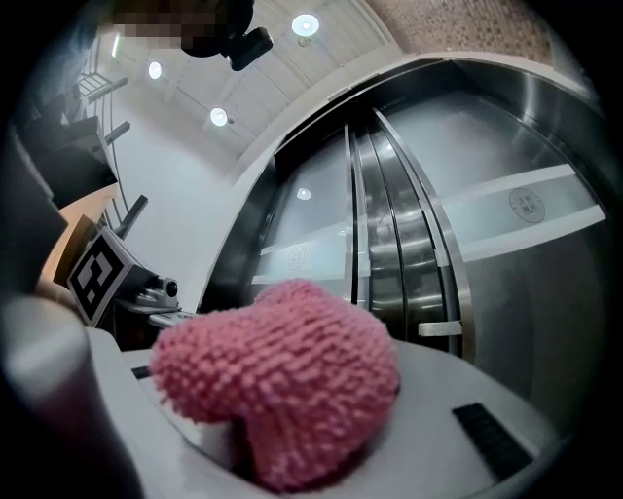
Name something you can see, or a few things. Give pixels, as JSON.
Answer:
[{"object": "fluffy wad", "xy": [282, 374]}]

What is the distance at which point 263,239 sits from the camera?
1.01 m

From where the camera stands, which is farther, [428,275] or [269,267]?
[269,267]

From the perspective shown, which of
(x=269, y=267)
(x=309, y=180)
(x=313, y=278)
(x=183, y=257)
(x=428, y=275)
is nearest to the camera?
(x=428, y=275)

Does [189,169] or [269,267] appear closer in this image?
[269,267]

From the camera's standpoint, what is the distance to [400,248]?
0.39m

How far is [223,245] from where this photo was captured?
33.66 inches

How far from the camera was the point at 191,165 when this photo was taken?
303.3cm

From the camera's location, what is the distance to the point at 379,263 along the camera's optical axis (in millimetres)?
408

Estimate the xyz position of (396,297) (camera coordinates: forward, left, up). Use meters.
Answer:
(0.335, -0.218, -0.123)

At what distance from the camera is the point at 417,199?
0.41 metres

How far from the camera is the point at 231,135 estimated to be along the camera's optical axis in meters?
3.64

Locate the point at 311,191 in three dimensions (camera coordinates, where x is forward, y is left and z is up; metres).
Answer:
(0.903, 0.000, 0.371)

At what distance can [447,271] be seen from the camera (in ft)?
0.92

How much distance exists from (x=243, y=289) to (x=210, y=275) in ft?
0.74

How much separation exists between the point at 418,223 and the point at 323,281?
0.37m

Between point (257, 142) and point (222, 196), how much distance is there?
1.82 metres

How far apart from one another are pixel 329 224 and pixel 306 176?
0.62m
